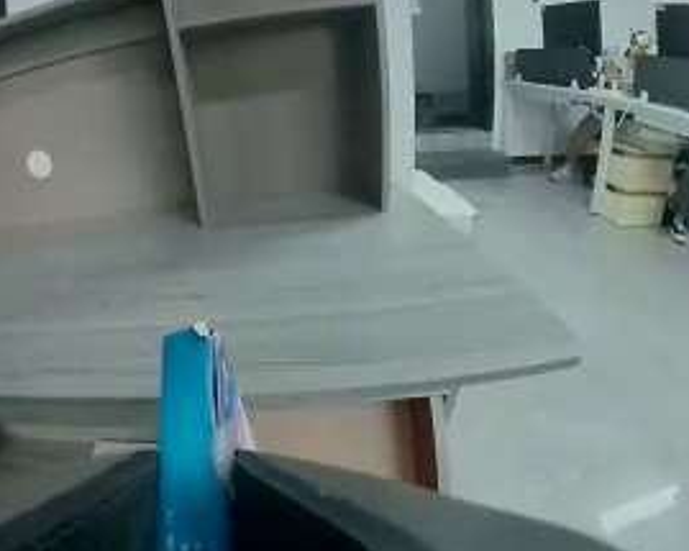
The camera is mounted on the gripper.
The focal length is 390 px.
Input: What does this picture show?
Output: A gripper holds a blue packet in front of a grey desk with shelf compartments, in a room with other desks and monitors in the background.
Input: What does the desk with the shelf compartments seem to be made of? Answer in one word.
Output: Wood
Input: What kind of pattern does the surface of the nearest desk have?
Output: It has a streaky wood-grain pattern.
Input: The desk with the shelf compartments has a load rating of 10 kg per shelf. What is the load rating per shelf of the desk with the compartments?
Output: 10 kg per shelf
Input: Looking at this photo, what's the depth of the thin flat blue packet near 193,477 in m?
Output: 0.099
